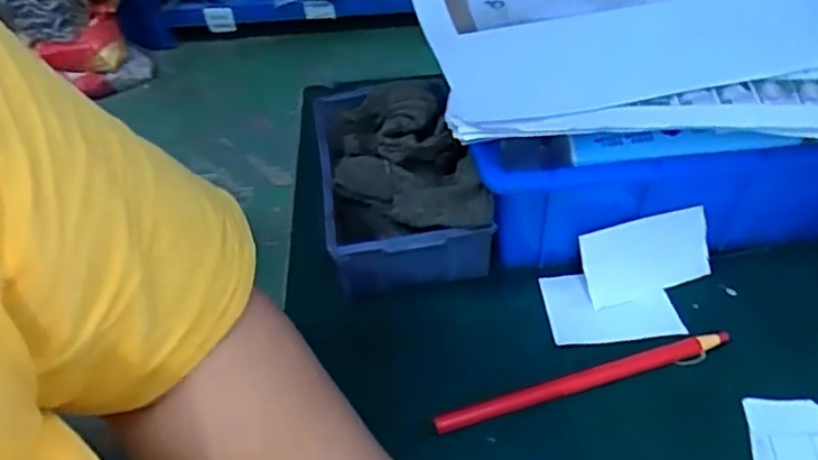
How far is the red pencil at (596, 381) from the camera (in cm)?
35.1
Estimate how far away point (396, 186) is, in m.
0.384
